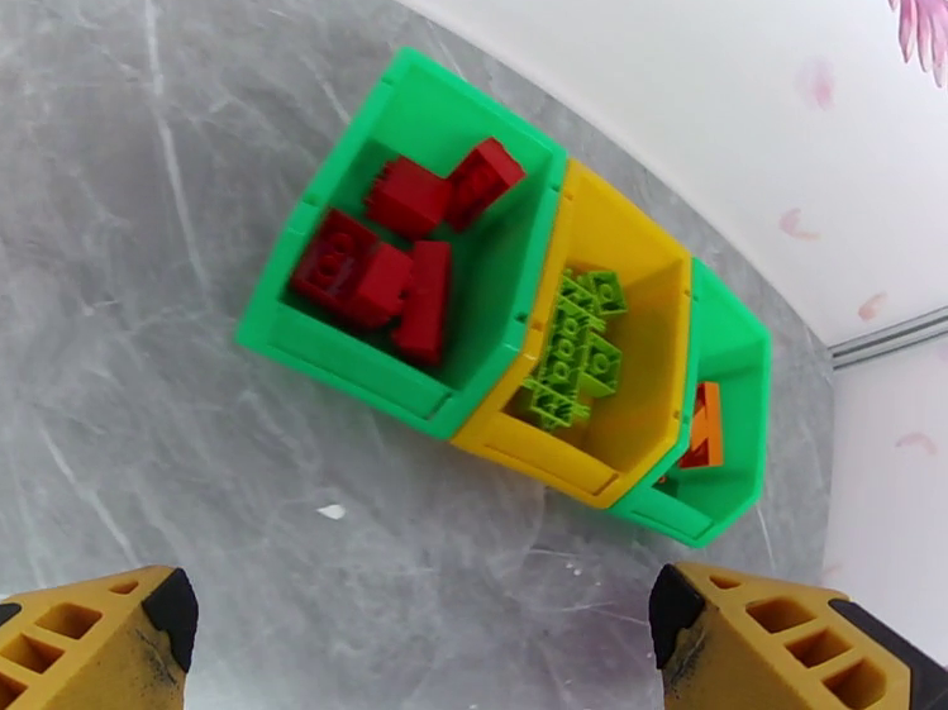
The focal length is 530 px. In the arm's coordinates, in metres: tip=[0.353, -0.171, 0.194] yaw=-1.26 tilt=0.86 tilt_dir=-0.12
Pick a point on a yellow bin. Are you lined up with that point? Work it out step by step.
Yellow bin: pixel (532, 453)
Spot straight below the gripper: (265, 526)
Gap right in the picture: about 0.135 m
Gap up in the picture: about 0.042 m
Picture right, in the arm's axes = (cos(yaw), sin(yaw)) = (cos(-1.26), sin(-1.26)) = (0.306, -0.952)
Picture up, in the arm's axes = (-sin(yaw), cos(yaw)) = (0.952, 0.306)
Move = gap right * picture right + gap up * picture up = 0.135 * (0.306, -0.952) + 0.042 * (0.952, 0.306) = (0.081, -0.116) m
Goal = tip + move = (0.353, -0.171) + (0.081, -0.116) = (0.434, -0.287) m
Length of the move = sqrt(0.081^2 + (-0.116)^2) = 0.141 m
Lined up (within 0.02 m)? 0.141 >= 0.02, so no
